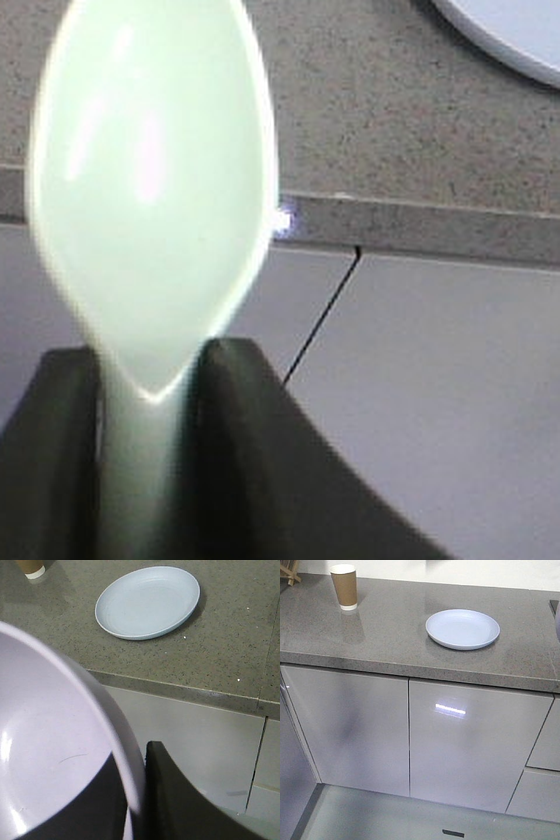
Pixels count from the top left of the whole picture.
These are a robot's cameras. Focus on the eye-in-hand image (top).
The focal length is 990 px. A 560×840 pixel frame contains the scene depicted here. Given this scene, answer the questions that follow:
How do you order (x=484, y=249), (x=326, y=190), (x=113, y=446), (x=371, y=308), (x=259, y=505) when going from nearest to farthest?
(x=259, y=505) → (x=113, y=446) → (x=326, y=190) → (x=484, y=249) → (x=371, y=308)

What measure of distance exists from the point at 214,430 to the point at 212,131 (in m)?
0.045

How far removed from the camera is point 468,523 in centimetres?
94.1

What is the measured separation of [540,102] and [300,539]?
0.563m

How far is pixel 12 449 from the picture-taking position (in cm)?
9.1

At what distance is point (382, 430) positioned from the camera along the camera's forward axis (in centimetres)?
77.9

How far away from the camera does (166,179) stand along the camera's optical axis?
131mm

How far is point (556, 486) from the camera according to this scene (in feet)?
2.905

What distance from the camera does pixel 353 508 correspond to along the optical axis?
0.086m

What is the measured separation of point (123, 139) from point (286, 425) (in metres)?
0.051

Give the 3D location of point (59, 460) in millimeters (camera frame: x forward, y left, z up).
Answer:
(90, 20, -16)

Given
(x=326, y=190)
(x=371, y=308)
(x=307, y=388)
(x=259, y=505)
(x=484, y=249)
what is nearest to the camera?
(x=259, y=505)

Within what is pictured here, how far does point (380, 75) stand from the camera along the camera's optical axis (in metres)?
0.587

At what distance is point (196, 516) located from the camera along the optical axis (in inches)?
4.71

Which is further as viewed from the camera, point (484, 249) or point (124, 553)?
point (484, 249)

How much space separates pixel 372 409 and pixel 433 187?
9.72 inches

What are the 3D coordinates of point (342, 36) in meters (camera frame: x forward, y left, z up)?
(0.598, -0.039, 0.146)

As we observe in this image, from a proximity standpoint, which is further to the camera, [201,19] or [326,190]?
[326,190]

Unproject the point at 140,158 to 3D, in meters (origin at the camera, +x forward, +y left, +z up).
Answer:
(0.131, 0.019, 0.016)

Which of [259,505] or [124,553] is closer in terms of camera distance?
[259,505]

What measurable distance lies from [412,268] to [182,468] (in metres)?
0.487

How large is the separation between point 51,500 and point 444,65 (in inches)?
21.89

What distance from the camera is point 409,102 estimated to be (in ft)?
1.902
